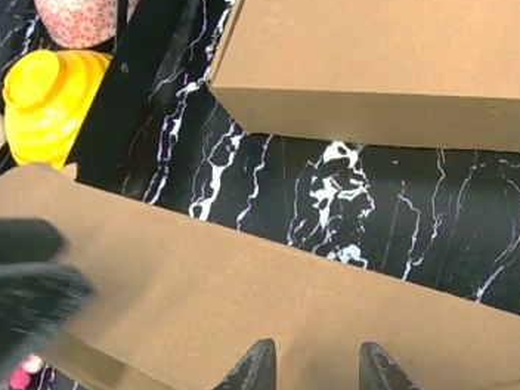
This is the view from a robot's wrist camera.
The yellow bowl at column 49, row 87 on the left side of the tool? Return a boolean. True
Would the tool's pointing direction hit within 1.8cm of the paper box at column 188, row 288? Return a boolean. False
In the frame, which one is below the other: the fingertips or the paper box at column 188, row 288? The fingertips
